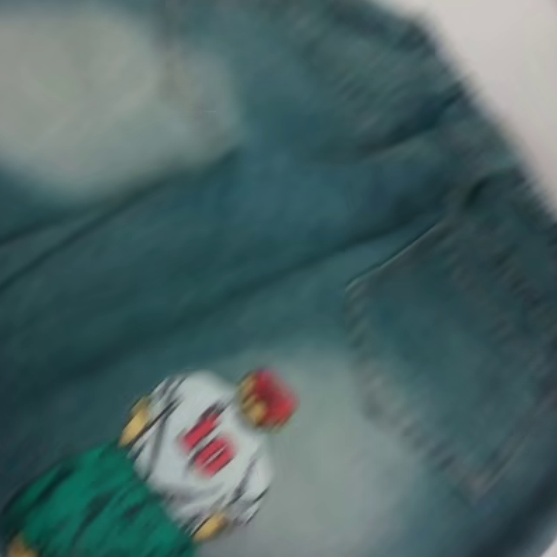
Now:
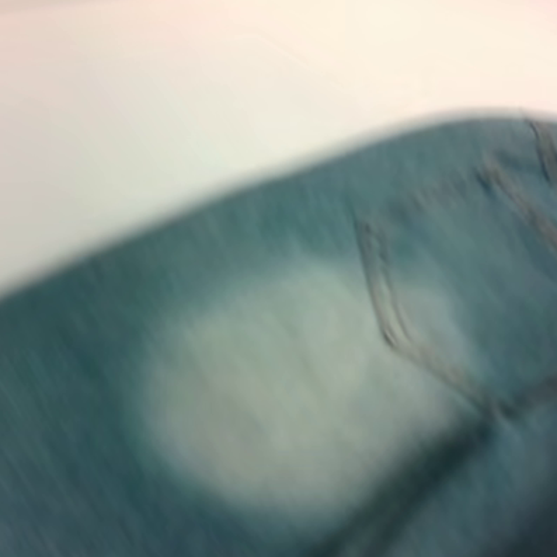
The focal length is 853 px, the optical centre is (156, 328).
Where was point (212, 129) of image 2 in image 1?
out of view
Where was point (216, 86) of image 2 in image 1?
out of view
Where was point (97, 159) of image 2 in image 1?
out of view
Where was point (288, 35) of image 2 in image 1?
out of view
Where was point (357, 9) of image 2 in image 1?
out of view
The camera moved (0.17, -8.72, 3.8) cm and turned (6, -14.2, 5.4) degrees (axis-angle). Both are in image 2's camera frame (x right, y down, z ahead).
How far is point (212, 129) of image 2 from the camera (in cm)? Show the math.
In image 1: out of view, so can't triangulate
Depth ≈ 39.7 cm
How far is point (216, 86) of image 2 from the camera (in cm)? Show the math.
In image 1: out of view, so can't triangulate
Depth ≈ 41.4 cm
